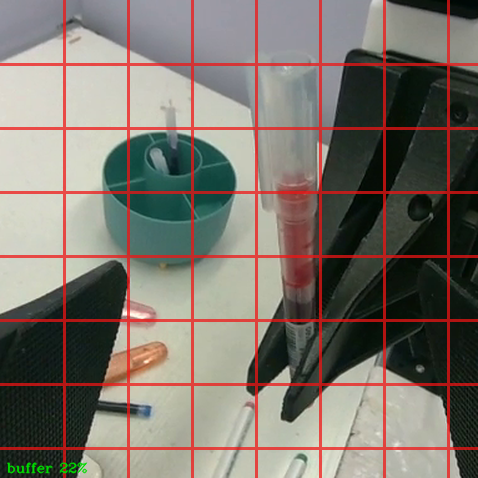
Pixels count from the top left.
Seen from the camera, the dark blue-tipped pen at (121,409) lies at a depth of 449 mm.
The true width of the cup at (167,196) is 160 mm.
